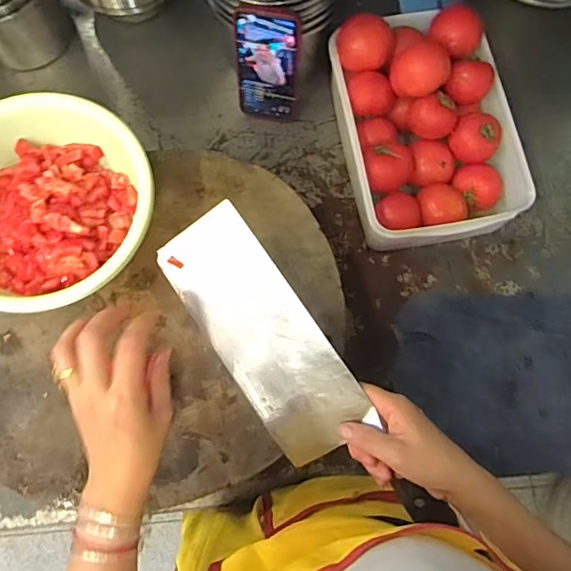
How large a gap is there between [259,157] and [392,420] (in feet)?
1.375

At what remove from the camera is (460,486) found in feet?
1.271

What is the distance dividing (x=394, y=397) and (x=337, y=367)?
2.19 inches

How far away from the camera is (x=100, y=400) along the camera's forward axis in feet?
1.166

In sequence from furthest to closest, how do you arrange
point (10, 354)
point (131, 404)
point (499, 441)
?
1. point (499, 441)
2. point (10, 354)
3. point (131, 404)

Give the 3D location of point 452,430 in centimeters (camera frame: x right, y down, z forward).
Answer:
(20.1, 17.4, 60.5)

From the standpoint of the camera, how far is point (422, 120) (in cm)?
60.9

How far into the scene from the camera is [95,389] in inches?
13.97

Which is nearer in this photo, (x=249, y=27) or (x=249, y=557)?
(x=249, y=557)

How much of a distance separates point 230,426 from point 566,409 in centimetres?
40.0

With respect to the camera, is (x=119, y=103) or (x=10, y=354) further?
(x=119, y=103)

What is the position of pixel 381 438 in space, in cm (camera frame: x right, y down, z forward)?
(7.8, 12.5, 41.1)

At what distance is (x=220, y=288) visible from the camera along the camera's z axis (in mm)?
438

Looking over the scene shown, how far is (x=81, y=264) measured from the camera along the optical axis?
53.2cm

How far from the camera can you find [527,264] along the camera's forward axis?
25.43 inches

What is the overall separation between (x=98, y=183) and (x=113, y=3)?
317 mm

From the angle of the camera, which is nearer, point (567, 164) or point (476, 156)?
point (476, 156)

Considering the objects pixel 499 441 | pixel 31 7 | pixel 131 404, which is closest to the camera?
pixel 131 404

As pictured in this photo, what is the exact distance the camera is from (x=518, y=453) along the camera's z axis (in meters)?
0.591

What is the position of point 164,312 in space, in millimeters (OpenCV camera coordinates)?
(-133, 30, 554)

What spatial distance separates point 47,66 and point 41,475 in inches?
22.30

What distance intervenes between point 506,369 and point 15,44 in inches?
30.64

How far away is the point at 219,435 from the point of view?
52.0 cm
